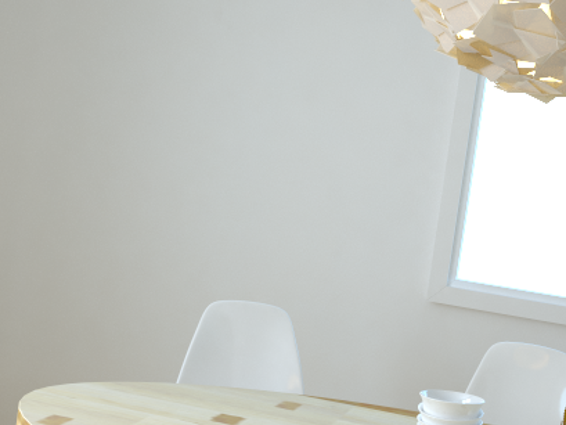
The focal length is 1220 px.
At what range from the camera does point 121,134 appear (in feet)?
15.6

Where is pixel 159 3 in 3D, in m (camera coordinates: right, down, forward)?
(-0.47, -0.80, 4.68)

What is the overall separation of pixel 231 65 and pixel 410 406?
1.43 metres

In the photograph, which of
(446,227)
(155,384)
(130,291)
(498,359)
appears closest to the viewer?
(155,384)

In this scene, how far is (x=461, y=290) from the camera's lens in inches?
171

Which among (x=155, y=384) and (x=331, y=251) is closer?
(x=155, y=384)

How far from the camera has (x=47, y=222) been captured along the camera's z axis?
191 inches

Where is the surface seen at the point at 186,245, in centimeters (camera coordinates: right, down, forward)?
(-37, 13, 468)

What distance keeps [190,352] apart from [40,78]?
1.62 metres

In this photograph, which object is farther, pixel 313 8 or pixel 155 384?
pixel 313 8

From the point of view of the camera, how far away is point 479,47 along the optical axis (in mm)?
2471

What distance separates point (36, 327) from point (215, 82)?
1.20 metres

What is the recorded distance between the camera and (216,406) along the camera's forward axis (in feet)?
10.2

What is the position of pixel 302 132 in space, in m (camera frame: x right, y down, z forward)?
(0.07, -0.30, 4.54)

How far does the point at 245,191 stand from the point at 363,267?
53cm

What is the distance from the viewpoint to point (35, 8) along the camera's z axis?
4.83 metres

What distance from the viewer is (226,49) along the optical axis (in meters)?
4.61

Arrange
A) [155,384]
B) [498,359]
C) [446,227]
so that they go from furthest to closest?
[446,227] → [498,359] → [155,384]

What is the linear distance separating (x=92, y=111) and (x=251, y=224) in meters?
0.78

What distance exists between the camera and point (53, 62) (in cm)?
481

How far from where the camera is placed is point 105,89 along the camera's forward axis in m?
4.76

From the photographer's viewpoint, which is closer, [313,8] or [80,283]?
[313,8]

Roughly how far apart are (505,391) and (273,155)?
1.37 m
